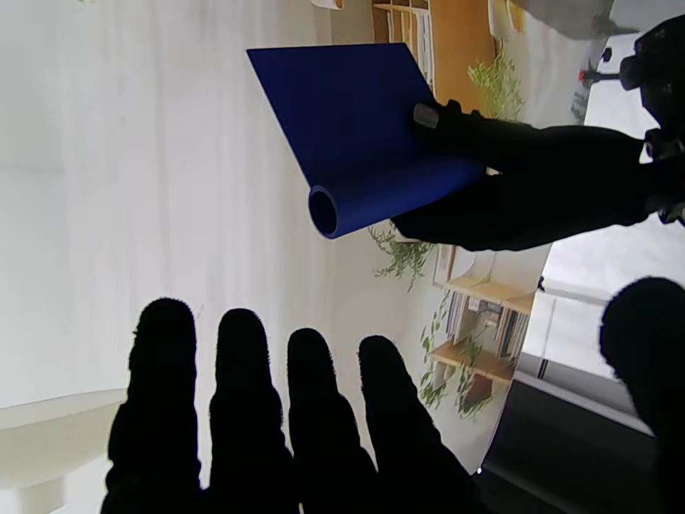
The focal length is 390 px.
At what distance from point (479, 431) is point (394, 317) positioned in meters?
0.66

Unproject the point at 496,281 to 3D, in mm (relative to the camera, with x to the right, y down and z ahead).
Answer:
(339, 54, 842)

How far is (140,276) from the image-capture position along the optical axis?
344mm

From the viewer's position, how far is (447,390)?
819mm

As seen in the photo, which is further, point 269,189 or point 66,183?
point 269,189

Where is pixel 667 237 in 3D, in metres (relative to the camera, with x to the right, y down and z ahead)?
(1.152, -0.069, 1.337)

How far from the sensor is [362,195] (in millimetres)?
192

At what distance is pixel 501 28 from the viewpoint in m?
0.67

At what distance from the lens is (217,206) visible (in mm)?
381

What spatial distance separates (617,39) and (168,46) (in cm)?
100.1

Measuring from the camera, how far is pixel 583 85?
87.2 cm

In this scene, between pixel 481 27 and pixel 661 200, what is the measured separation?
21.51 inches

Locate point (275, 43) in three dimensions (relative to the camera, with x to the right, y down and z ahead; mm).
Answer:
(-70, -224, 413)

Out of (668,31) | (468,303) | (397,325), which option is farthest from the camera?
(468,303)

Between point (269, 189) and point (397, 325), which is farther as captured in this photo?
point (397, 325)

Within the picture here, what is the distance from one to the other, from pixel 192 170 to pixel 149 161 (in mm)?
36

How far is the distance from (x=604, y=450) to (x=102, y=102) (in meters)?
4.04

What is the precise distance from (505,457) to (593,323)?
8.173 ft

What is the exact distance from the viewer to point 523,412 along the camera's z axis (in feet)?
11.95

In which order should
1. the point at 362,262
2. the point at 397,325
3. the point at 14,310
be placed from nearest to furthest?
the point at 14,310 < the point at 362,262 < the point at 397,325

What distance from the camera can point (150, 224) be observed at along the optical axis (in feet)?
1.14

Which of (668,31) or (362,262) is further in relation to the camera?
(362,262)

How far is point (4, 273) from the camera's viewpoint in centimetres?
29.3
